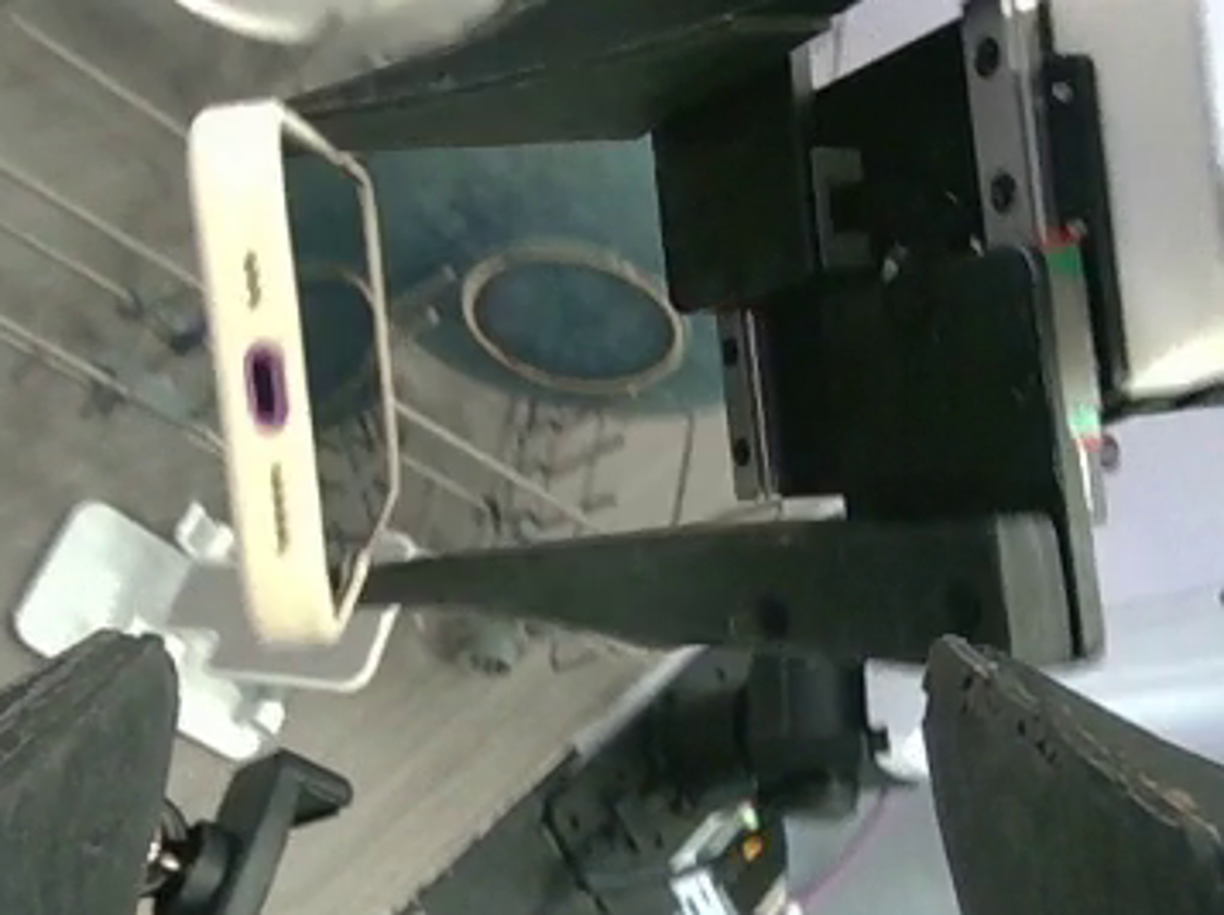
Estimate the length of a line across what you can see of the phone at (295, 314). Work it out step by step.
Real size: about 7.2 cm
Opposite edges: (272, 103), (332, 641)
Apparent size = sqrt((332 - 272)^2 + (641 - 103)^2) = 541 px
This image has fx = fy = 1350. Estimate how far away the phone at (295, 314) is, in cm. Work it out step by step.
Depth = focal length * real size / apparent size = 1350 * 7.2 / 541 = 18.0 cm
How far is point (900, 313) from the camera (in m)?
0.207
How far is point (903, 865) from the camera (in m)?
0.823
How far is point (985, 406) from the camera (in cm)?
19.2
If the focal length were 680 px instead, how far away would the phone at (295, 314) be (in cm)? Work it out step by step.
Depth = focal length * real size / apparent size = 680 * 7.2 / 541 = 9.0 cm
